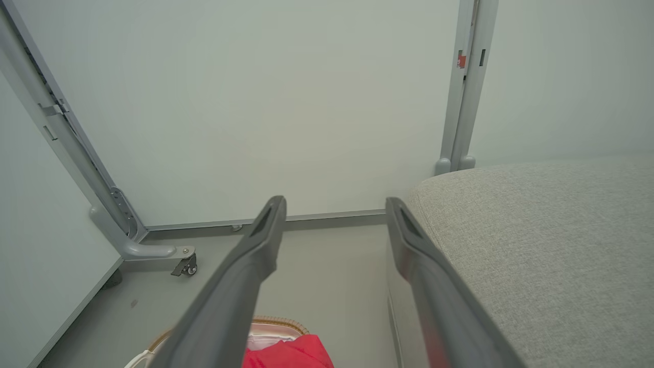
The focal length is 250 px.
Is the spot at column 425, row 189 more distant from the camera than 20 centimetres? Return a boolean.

True

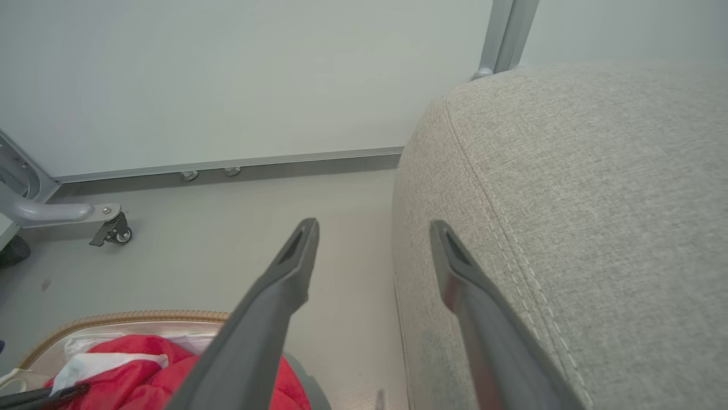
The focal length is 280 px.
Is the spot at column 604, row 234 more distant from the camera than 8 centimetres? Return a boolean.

True

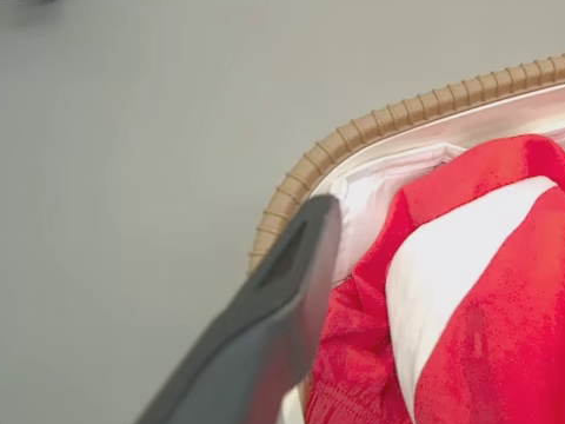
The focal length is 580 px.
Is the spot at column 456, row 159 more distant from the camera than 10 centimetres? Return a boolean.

True

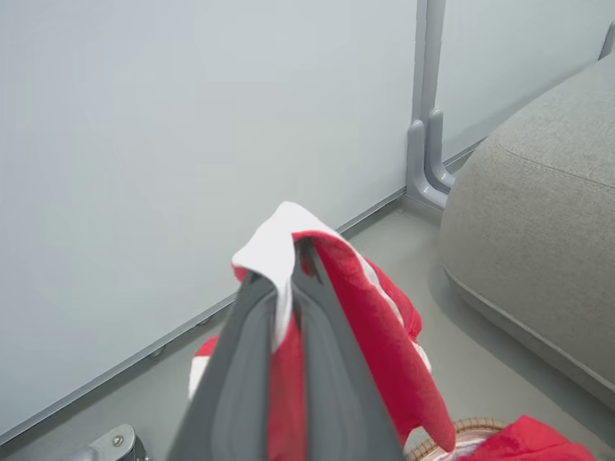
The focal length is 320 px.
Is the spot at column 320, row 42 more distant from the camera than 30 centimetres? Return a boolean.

True

